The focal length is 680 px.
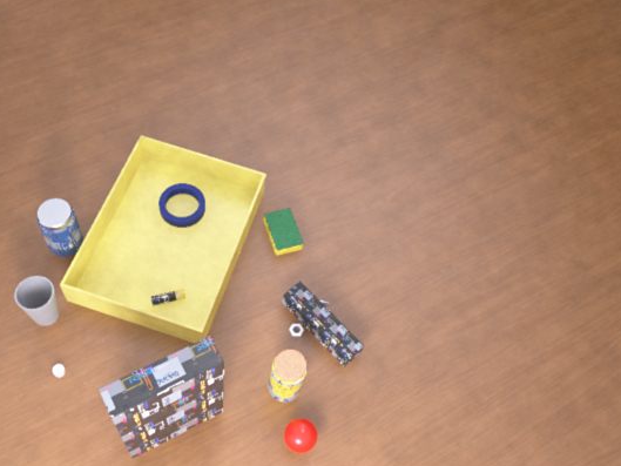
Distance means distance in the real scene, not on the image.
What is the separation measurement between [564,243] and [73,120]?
1202 millimetres

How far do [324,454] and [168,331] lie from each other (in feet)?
1.288

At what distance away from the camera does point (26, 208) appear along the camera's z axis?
4.857 feet

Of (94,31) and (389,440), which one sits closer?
(389,440)

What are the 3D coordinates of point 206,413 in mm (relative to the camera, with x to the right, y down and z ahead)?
(-196, 338, 1256)

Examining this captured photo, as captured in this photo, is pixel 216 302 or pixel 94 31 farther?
pixel 94 31

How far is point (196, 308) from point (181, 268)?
0.100m

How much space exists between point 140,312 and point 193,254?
0.204 meters

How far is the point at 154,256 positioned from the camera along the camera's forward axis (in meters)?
1.456

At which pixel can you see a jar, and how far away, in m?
[287, 375], 1.220 m

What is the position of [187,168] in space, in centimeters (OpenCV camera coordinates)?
(-29.0, -15.1, 157.5)

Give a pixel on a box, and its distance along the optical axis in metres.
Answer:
(167, 397), 1.055 metres

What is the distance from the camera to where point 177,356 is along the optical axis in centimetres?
105.6

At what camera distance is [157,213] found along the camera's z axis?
4.959 ft

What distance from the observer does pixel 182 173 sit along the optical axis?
1573 mm

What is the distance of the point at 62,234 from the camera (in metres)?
1.351

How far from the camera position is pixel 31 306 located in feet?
4.394

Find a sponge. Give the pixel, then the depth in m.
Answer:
(283, 231), 1.496 m

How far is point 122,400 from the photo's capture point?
1011mm
